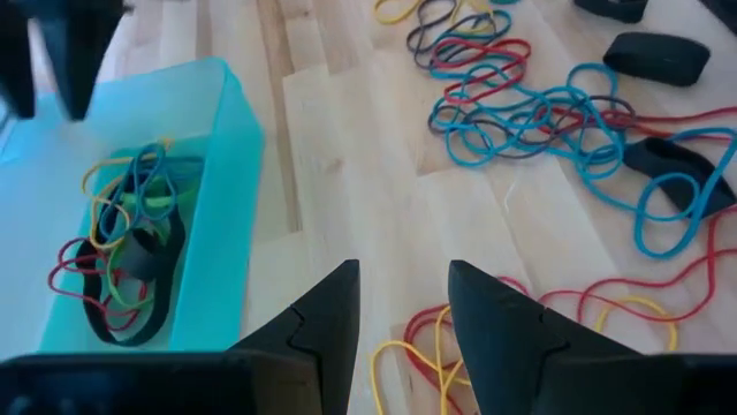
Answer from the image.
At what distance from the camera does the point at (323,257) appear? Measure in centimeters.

25.2 cm

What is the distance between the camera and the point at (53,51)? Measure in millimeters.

208 mm

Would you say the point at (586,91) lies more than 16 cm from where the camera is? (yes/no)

yes

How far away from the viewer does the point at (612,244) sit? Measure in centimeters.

21.2 cm

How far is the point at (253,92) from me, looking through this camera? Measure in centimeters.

33.5 cm

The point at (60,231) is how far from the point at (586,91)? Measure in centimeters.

43.2 cm

